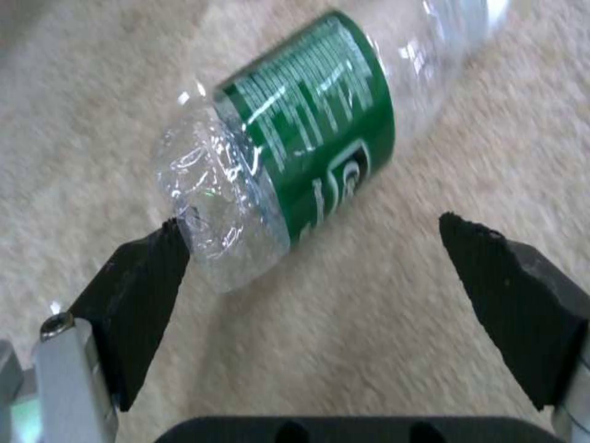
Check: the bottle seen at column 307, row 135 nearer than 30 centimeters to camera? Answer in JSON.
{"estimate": true}
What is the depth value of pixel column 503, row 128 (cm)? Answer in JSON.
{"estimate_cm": 16.1}
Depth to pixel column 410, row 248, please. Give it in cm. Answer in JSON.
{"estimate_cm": 14.6}
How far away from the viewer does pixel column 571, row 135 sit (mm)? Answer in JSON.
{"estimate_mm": 155}
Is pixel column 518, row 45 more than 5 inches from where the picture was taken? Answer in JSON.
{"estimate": true}
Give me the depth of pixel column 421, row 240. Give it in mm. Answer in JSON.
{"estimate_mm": 146}
